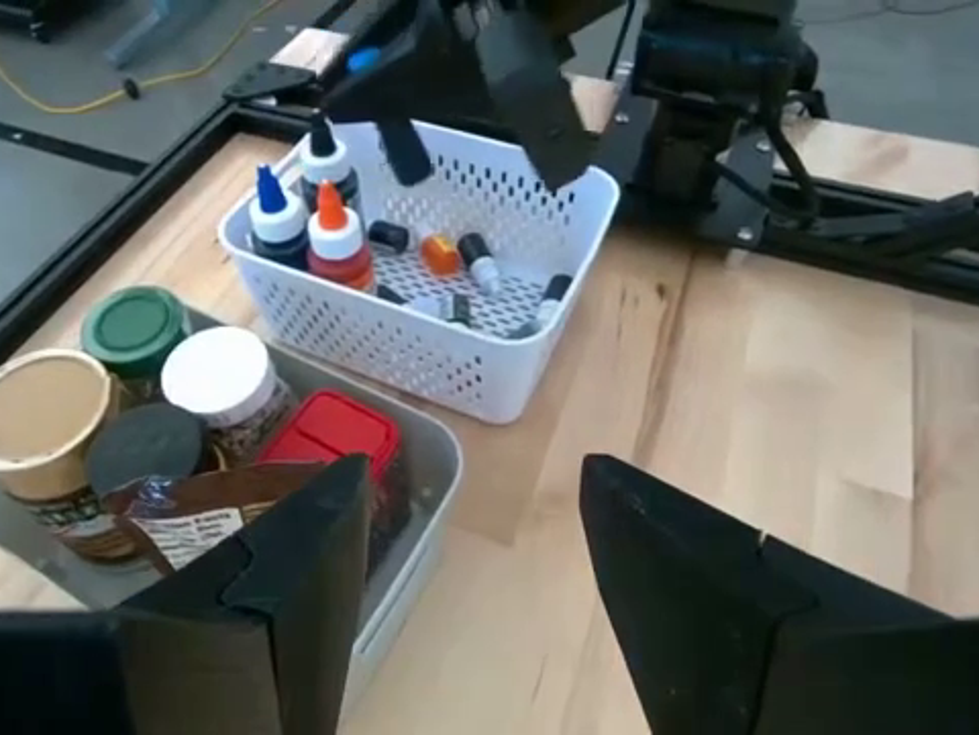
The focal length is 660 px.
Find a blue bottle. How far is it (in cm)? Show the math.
Position in the image: (280, 217)
Opposite edges: (275, 179), (282, 265)
Size in pixels = sqrt((282 - 275)^2 + (265 - 179)^2) = 86 px
Actual size ≈ 4.5 cm
Distance = focal length * actual size / size in pixels = 660 * 4.5 / 86 = 34.5 cm
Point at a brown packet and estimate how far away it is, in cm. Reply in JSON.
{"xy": [176, 513], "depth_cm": 23.2}
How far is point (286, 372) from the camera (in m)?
0.311
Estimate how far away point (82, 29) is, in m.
2.528
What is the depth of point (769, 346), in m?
0.408
